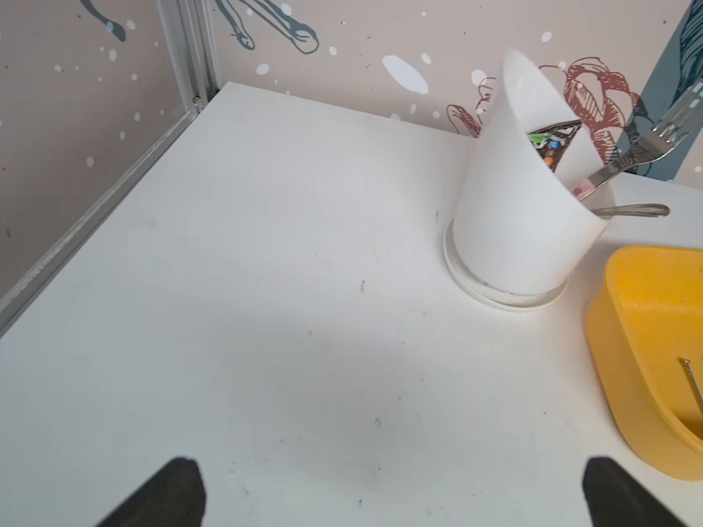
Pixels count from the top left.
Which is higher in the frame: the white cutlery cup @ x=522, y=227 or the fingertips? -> the white cutlery cup @ x=522, y=227
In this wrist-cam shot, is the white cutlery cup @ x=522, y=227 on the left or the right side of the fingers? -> right
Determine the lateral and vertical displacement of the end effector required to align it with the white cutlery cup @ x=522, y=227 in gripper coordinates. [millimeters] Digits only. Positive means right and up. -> (86, -32)
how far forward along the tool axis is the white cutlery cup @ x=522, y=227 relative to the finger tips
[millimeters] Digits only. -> 197
